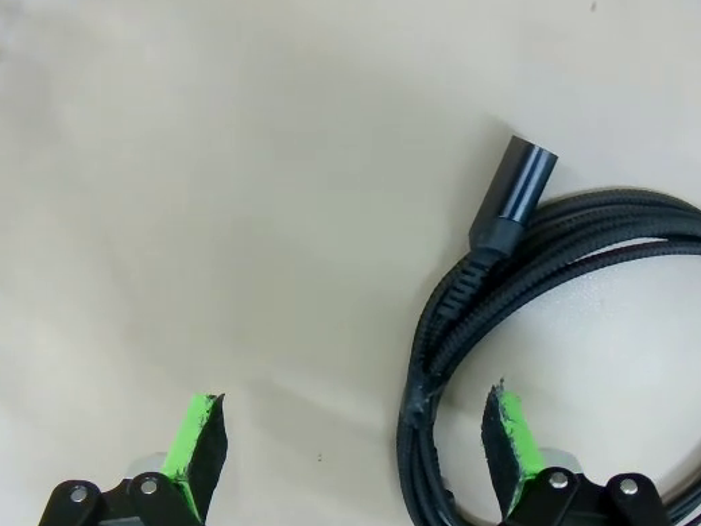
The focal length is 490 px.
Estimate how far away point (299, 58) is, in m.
0.13
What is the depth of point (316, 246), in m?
0.15
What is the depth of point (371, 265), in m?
0.15
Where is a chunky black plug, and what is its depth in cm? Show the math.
Position in the image: (526, 166)
Opposite edges: (488, 249), (536, 145)
Apparent size = √((536 − 488)² + (249 − 145)²) = 115 px
Real size ≈ 3.0 cm
Distance from the camera = focal length × real size / apparent size = 490 × 3.0 / 115 = 12.8 cm
